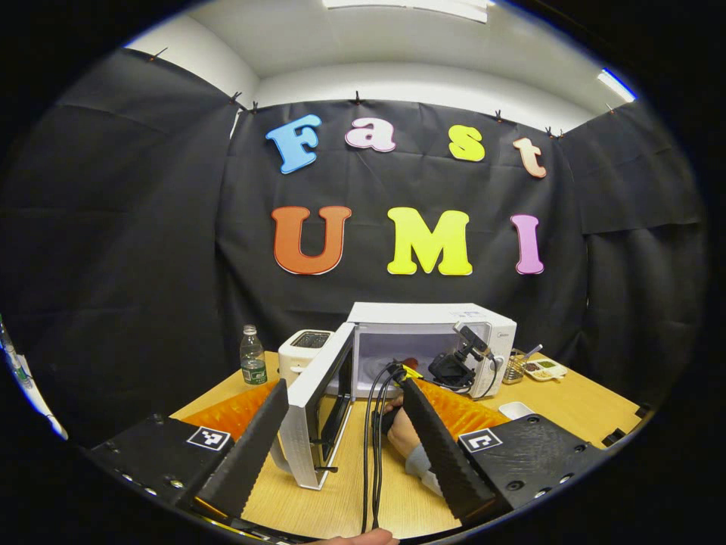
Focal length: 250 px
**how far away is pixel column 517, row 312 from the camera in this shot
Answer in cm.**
The distance between the lens and pixel column 517, row 312 is 85.6 cm.

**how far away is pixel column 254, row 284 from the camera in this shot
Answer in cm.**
The distance between the lens and pixel column 254, row 284 is 86.9 cm.

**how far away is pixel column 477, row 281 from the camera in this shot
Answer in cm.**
The distance between the lens and pixel column 477, row 281 is 88.2 cm.

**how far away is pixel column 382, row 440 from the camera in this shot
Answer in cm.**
The distance between the lens and pixel column 382, row 440 is 35.6 cm.

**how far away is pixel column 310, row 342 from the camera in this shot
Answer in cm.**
The distance between the lens and pixel column 310, row 342 is 57.2 cm.

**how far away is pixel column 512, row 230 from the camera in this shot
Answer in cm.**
The distance between the lens and pixel column 512, row 230 is 86.4 cm.

